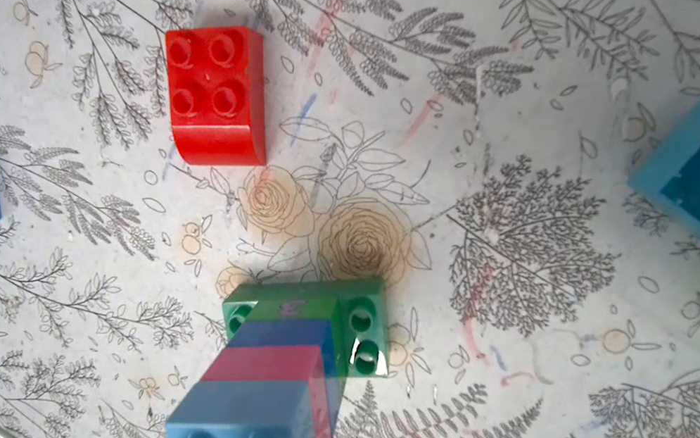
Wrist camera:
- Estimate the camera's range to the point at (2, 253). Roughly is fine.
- 21 centimeters
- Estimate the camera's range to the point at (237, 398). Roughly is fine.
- 11 centimeters
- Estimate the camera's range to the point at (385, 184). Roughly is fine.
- 19 centimeters
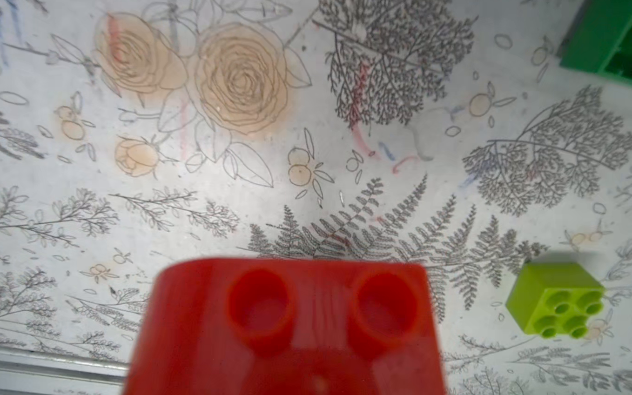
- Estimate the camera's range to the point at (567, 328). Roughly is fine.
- 17 centimeters
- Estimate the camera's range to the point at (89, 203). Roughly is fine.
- 15 centimeters
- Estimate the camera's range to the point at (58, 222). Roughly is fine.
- 15 centimeters
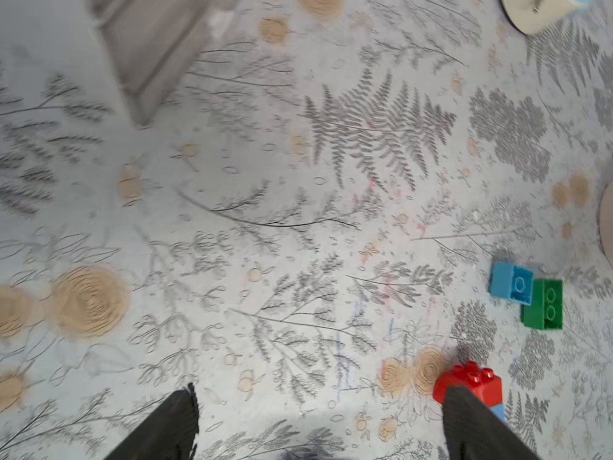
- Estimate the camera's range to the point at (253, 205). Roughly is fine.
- 22 centimeters
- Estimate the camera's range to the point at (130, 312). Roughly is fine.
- 19 centimeters
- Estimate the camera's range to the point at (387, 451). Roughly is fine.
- 26 centimeters
